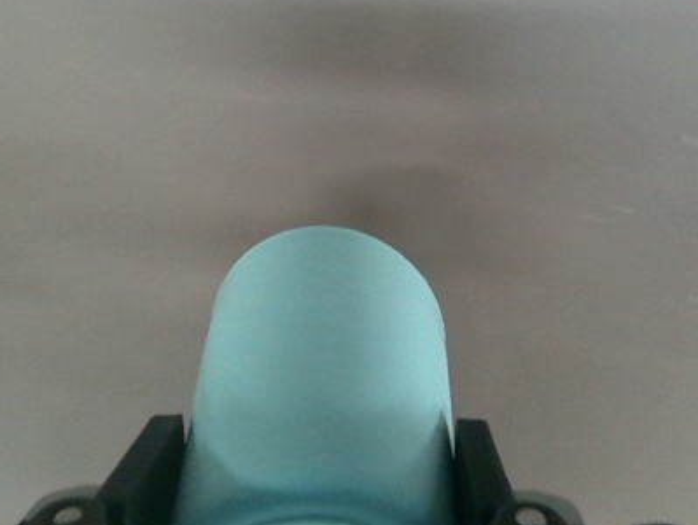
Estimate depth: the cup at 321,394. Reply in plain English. The z-distance from the camera to the cup at 321,394 is 5.6 in.
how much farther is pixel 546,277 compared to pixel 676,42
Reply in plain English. The range offset of pixel 546,277 beyond pixel 676,42 is 2.0 in.
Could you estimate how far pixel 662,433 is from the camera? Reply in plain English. The camera sees pixel 662,433 at a depth of 13.9 in.
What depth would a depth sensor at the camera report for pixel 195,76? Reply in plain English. Looking through the camera, pixel 195,76 is about 11.2 in away.
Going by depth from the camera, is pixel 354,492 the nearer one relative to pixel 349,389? Yes.
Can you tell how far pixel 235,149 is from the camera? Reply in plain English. Pixel 235,149 appears at a camera distance of 11.7 in.
